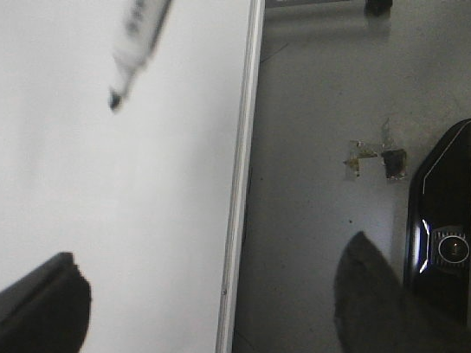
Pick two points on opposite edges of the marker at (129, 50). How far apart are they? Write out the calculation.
Physical size ~ 2.8 cm
Edge pixels: (113, 45), (148, 57)
Apparent size = sqrt((148 - 113)**2 + (57 - 45)**2) = 37 px
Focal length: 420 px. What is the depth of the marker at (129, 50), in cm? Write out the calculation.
Depth = focal length * physical size / apparent size = 420 * 2.8 / 37 = 31.8 cm
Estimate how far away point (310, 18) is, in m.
1.156
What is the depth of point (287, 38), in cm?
116.9
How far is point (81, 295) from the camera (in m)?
0.101
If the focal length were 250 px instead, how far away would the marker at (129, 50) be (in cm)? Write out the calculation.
Depth = focal length * physical size / apparent size = 250 * 2.8 / 37 = 18.9 cm
